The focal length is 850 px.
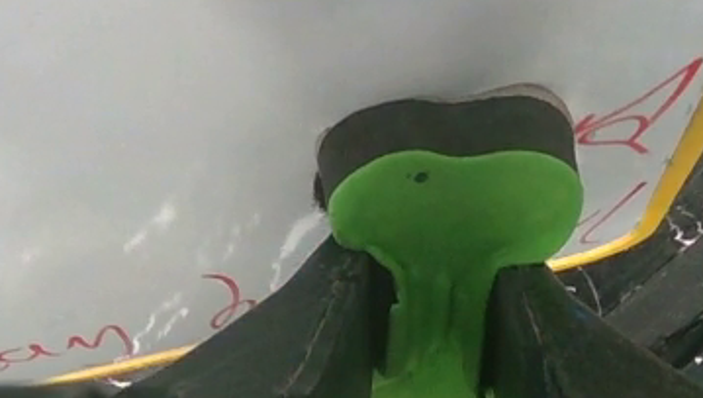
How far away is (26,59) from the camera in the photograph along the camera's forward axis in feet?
0.402

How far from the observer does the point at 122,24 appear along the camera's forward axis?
118 mm

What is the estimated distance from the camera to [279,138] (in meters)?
0.140

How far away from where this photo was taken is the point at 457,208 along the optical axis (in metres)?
0.128

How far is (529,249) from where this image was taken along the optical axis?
0.432 ft

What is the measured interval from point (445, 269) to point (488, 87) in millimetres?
30

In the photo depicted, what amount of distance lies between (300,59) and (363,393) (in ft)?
0.160

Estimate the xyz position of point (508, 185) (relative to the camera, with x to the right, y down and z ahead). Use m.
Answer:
(0.024, -0.002, 0.126)

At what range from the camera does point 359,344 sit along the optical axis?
117 millimetres

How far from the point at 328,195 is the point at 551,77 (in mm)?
41

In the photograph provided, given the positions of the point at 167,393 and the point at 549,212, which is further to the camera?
the point at 549,212

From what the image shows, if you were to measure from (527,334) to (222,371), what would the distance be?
0.033 meters

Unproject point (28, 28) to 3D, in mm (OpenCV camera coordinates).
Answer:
(-43, -23, 118)

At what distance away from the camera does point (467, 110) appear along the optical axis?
130 millimetres

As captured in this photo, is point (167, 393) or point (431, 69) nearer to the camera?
point (167, 393)

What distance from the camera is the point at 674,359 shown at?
27.1 centimetres

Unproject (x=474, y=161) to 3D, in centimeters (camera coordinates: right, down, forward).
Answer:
(1.8, -0.6, 12.4)

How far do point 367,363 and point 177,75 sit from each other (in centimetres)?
5.2

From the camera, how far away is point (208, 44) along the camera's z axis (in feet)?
0.403

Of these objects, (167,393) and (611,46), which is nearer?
(167,393)
